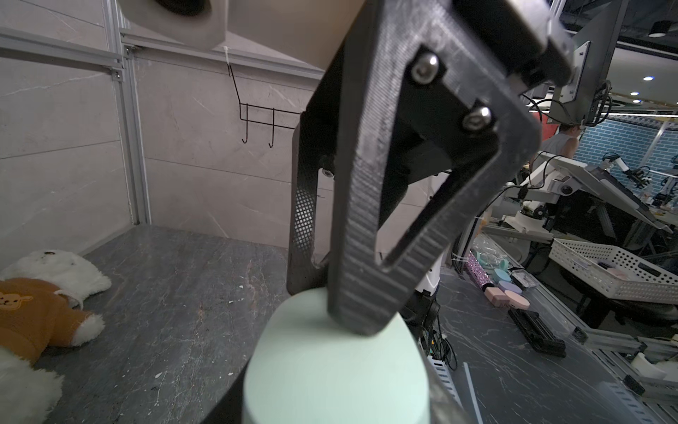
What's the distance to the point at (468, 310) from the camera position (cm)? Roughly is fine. 62 centimeters
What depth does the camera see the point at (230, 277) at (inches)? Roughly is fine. 23 inches
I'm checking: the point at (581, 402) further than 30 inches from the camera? no
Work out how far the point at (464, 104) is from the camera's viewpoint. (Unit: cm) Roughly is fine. 7 centimeters
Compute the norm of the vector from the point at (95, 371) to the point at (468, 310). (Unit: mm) 749 millimeters
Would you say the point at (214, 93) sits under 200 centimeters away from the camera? yes
